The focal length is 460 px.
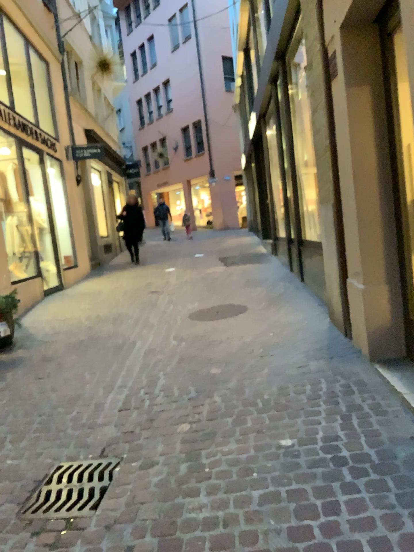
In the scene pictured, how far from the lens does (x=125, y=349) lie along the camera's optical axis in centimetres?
439

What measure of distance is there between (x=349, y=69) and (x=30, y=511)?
126 inches

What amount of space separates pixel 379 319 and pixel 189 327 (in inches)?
83.8

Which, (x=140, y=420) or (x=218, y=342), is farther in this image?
(x=218, y=342)

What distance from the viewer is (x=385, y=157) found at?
3.10 metres

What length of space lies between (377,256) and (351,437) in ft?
4.46

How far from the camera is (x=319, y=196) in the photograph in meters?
4.23

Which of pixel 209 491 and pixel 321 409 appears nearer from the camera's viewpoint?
pixel 209 491

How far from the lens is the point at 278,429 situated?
2516 mm

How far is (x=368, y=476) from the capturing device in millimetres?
1983

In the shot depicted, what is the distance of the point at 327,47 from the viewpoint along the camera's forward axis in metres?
3.43

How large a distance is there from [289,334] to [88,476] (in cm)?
229

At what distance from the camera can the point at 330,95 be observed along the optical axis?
3662 millimetres

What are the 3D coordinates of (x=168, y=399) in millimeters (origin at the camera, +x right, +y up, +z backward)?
(-258, -879, -3152)

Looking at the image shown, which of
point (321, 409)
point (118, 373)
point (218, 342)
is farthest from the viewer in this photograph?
point (218, 342)

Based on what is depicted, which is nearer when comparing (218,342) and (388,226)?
(388,226)

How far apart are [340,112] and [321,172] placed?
2.91 ft

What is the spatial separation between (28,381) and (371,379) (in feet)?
8.66

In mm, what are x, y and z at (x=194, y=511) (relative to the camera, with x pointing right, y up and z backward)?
(-50, -1017, -1952)

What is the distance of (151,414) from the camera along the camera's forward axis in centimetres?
296

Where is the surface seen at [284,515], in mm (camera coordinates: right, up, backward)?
(311, -971, -1831)

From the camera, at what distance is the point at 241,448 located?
7.79ft

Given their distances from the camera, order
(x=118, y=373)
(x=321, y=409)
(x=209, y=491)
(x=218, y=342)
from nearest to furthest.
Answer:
(x=209, y=491), (x=321, y=409), (x=118, y=373), (x=218, y=342)
